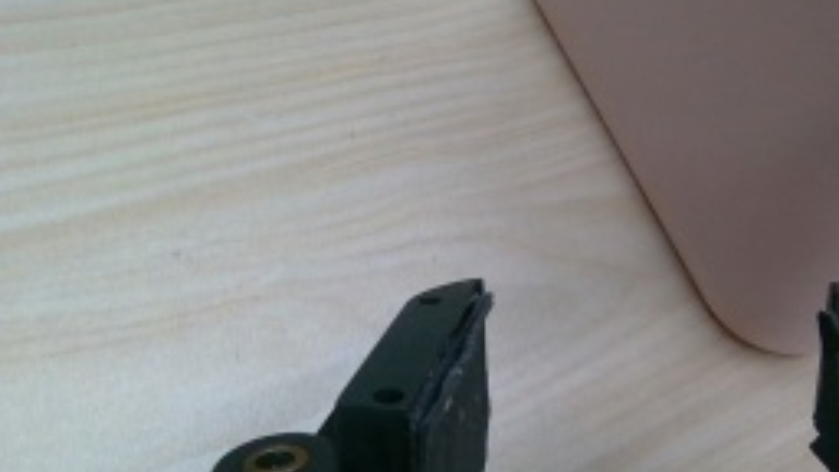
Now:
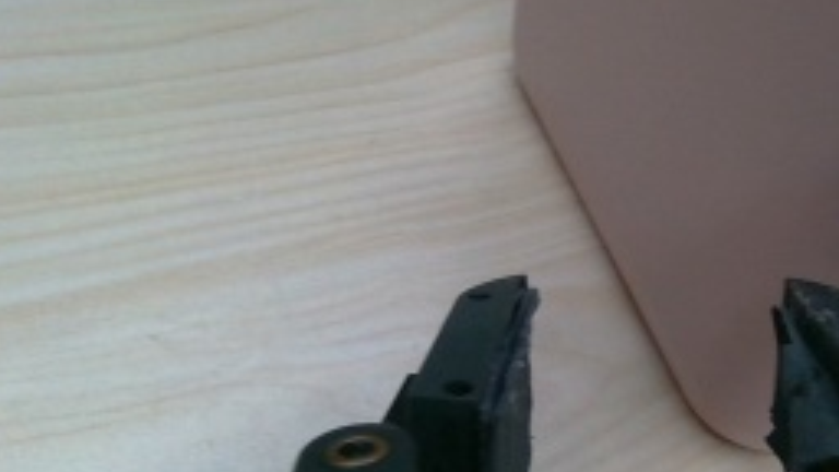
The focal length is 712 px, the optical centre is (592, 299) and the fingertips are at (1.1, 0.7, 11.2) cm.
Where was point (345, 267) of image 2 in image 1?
[361, 182]
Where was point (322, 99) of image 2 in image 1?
[331, 17]
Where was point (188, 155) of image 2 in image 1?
[199, 76]
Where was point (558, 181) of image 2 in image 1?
[575, 93]
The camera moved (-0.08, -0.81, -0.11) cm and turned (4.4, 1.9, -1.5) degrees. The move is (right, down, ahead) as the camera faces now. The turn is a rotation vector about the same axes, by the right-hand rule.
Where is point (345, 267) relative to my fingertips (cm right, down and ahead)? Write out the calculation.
In image 1: (361, 182)
Lens distortion: small
Without the rotation = (361, 182) rotated by (-4.4, -1.9, 1.5) degrees = (340, 230)
Shift in y = 230 - 267 = -37 px
Pixels from centre = 230 - 299 = -69 px
Depth = (focal length × move down - pixels from centre × move ahead) / shift = (712 × (-0.81) - (-69) × (-0.11)) / (-37) = (-576.72 - 7.59) / (-37) = -584.31 / (-37) = 15.8 cm
Right of the camera = (x - centre x) × depth / focal length = (345 - 592) × 15.8 / 712 = -5.5 cm
Down from the camera = (y - centre y) × depth / focal length = (267 - 299) × 15.8 / 712 = -0.7 cm
Offset = (right, down, depth) - fingertips = (-5.5, -0.7, 15.8) - (1.1, 0.7, 11.2) = (-6.6, -1.4, 4.6) cm
Between the fingers? no
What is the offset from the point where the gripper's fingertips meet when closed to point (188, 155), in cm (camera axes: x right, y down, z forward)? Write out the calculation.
In image 1: (199, 76)
Lens distortion: small
Without the rotation = (199, 76) rotated by (-4.4, -1.9, 1.5) degrees = (182, 121)
Shift in y = 121 - 155 = -34 px
Pixels from centre = 121 - 299 = -178 px
Depth = (focal length × move down - pixels from centre × move ahead) / shift = (712 × (-0.81) - (-178) × (-0.11)) / (-34) = (-576.72 - 19.58) / (-34) = -596.3 / (-34) = 17.5 cm
Right of the camera = (x - centre x) × depth / focal length = (188 - 592) × 17.5 / 712 = -9.9 cm
Down from the camera = (y - centre y) × depth / focal length = (155 - 299) × 17.5 / 712 = -3.5 cm
Offset = (right, down, depth) - fingertips = (-9.9, -3.5, 17.5) - (1.1, 0.7, 11.2) = (-11.0, -4.2, 6.3) cm
Between the fingers? no
